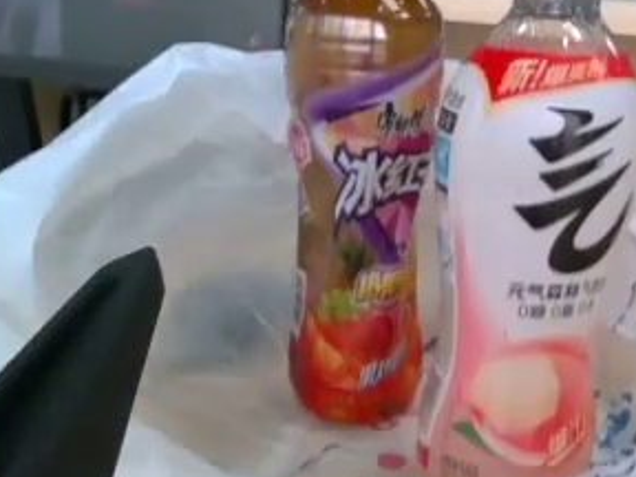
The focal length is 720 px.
- Compute the depth of the bag seen at (x=67, y=252) in camera coordinates.
- 284 mm
- How far into the scene is the tea bottle seen at (x=358, y=210), counting from the camera?
- 300 mm
- What's the camera's distance to point (x=555, y=398)?
- 241 mm
- Tell me the distance between the camera and point (x=43, y=405).
- 90 mm
